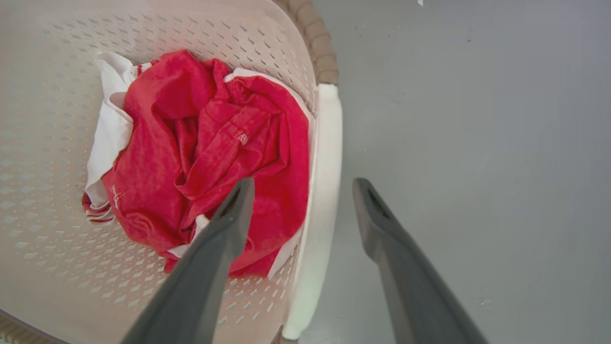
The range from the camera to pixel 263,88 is 234 mm.
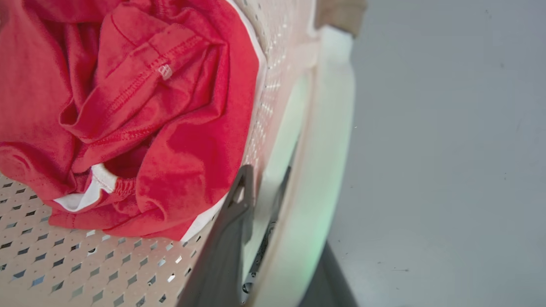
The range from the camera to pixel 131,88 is 157 mm.
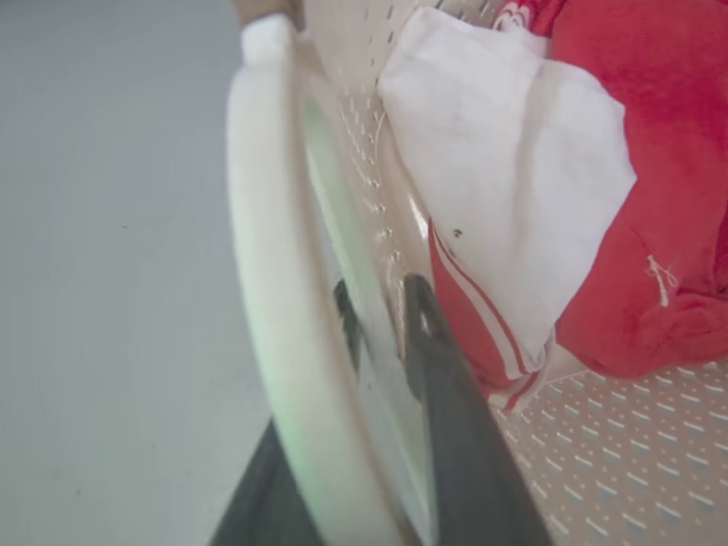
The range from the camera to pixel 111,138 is 248 mm.
